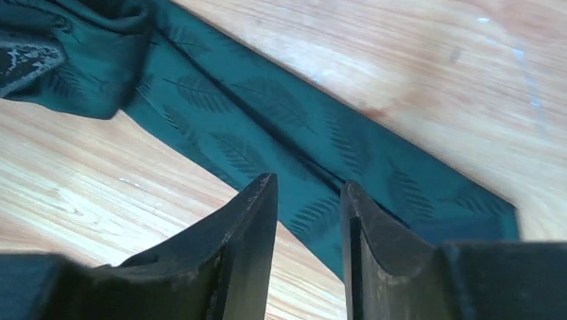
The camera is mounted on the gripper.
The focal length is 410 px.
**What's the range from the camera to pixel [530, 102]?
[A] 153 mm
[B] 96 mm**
A

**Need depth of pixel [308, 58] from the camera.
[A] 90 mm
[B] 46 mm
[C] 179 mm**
C

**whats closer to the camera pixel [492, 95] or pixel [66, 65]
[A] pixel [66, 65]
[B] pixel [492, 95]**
B

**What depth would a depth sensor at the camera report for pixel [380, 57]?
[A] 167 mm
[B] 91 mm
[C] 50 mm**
A

